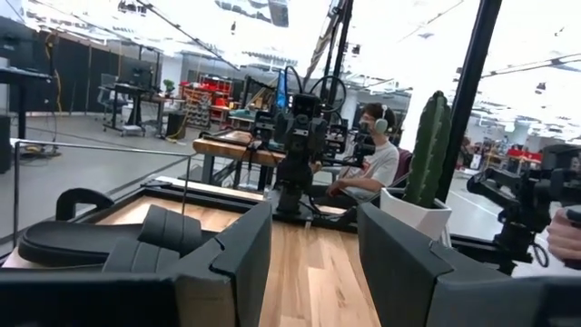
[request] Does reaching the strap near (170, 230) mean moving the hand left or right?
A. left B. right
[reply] A. left
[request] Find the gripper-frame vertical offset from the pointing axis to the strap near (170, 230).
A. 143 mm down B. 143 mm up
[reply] A. 143 mm down
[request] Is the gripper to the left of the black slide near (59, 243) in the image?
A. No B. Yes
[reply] A. No
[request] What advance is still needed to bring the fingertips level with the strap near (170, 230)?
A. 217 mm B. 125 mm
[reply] A. 217 mm
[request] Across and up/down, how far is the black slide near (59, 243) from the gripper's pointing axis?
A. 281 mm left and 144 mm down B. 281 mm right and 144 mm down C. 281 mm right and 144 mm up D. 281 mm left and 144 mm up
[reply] A. 281 mm left and 144 mm down
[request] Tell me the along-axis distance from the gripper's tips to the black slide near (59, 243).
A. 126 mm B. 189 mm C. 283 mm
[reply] B. 189 mm
